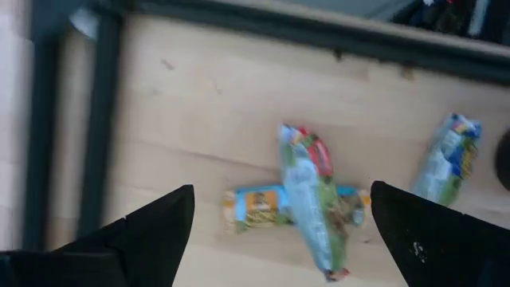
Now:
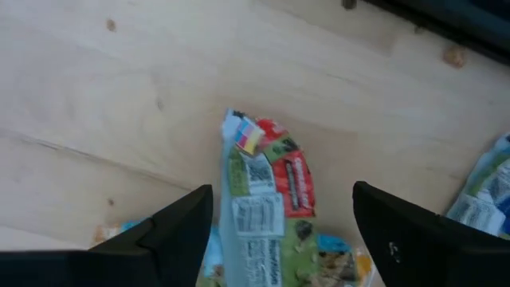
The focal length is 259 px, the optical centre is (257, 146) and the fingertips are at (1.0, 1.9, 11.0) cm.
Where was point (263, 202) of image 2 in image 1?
[305, 169]
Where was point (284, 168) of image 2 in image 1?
[313, 150]
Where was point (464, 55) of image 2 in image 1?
[413, 72]
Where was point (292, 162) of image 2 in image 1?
[317, 146]
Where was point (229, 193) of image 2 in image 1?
[286, 167]
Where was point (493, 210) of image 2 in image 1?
[443, 161]
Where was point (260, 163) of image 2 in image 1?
[301, 148]
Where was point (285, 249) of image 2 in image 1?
[319, 190]
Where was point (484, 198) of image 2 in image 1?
[438, 155]
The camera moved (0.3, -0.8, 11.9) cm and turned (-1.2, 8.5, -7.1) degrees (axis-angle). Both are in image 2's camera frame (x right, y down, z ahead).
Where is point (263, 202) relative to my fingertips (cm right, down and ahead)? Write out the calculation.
Match in image 1: (305, 169)
Lens distortion: small
Corrected for the turn = (305, 169) rotated by (1.2, -8.5, 7.1) degrees = (263, 167)
Disparity in y = 167 - 202 = -35 px
Pixels from centre = 167 - 146 = 21 px
Depth = (focal length × move down - pixels from centre × move ahead) / disparity = (259 × (-0.8) - 21 × 11.9) / (-35) = (-207.2 - 249.9) / (-35) = -457.1 / (-35) = 13.1 cm
Right of the camera = (x - centre x) × depth / focal length = (263 - 257) × 13.1 / 259 = 0.3 cm
Down from the camera = (y - centre y) × depth / focal length = (202 - 146) × 13.1 / 259 = 2.8 cm
Offset = (right, down, depth) - fingertips = (0.3, 2.8, 13.1) - (1.0, 1.9, 11.0) = (-0.7, 0.9, 2.1) cm
Between the fingers? no
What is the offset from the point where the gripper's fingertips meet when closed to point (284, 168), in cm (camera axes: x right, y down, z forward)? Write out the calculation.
Match in image 1: (313, 150)
Lens distortion: small
Corrected for the turn = (313, 150) rotated by (1.2, -8.5, 7.1) degrees = (273, 149)
Disparity in y = 149 - 168 = -19 px
Pixels from centre = 149 - 146 = 3 px
Depth = (focal length × move down - pixels from centre × move ahead) / disparity = (259 × (-0.8) - 3 × 11.9) / (-19) = (-207.2 - 35.7) / (-19) = -242.9 / (-19) = 12.8 cm
Right of the camera = (x - centre x) × depth / focal length = (284 - 257) × 12.8 / 259 = 1.3 cm
Down from the camera = (y - centre y) × depth / focal length = (168 - 146) × 12.8 / 259 = 1.1 cm
Offset = (right, down, depth) - fingertips = (1.3, 1.1, 12.8) - (1.0, 1.9, 11.0) = (0.3, -0.8, 1.8) cm
Between the fingers? no
